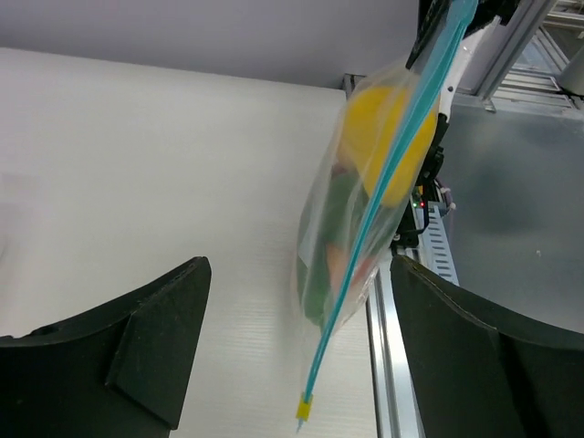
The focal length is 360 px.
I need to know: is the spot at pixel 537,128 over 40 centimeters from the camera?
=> yes
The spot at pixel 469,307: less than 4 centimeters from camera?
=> no
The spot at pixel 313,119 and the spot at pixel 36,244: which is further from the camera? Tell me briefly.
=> The spot at pixel 313,119, I'd say.
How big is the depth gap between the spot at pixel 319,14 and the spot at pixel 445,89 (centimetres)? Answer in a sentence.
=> The gap is 19.2 centimeters.
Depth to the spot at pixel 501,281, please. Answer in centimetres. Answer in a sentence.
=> The camera is 49.2 centimeters from the spot at pixel 501,281.
